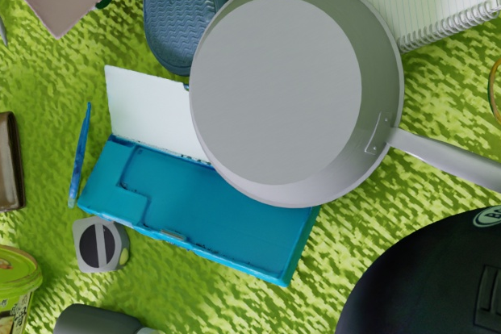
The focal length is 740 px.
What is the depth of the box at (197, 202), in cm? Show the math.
Edge pixels: (80, 127), (316, 217)
Actual span ≈ 25.2 cm
Span in the image = √((316 - 80)² + (217 - 127)²) = 253 px
Distance = focal length × actual span / span in the image = 740 × 25.2 / 253 = 73.7 cm
